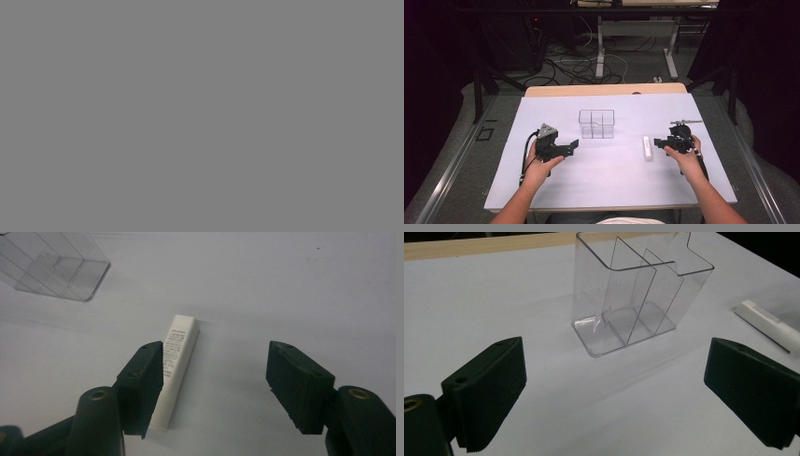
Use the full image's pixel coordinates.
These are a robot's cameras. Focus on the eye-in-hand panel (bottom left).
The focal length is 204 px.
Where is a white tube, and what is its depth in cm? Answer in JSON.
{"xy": [175, 367], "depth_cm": 14.6}
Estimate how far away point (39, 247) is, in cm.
16.9
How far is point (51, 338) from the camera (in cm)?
21.2
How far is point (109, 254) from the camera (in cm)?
24.8
